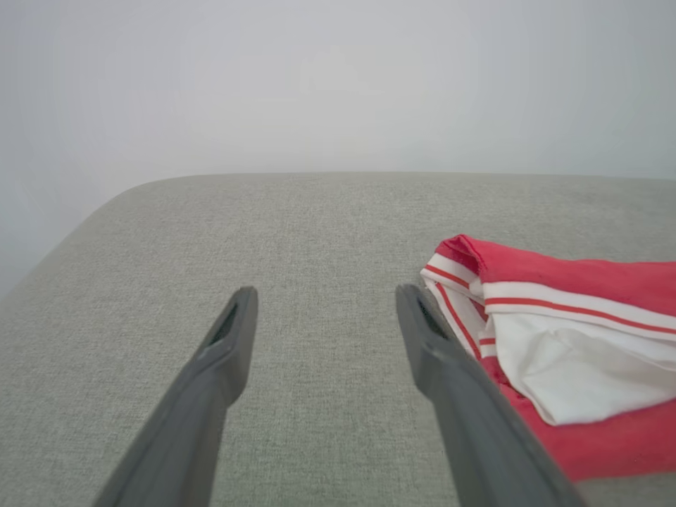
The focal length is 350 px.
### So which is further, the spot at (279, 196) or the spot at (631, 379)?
The spot at (279, 196), it's more distant.

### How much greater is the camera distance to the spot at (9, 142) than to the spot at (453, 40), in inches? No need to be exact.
That's about 4 inches.

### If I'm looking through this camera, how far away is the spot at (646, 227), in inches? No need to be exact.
13 inches from the camera.

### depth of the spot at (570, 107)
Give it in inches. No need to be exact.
Close to 23 inches.

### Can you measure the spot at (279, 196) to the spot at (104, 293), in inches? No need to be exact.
~8 inches

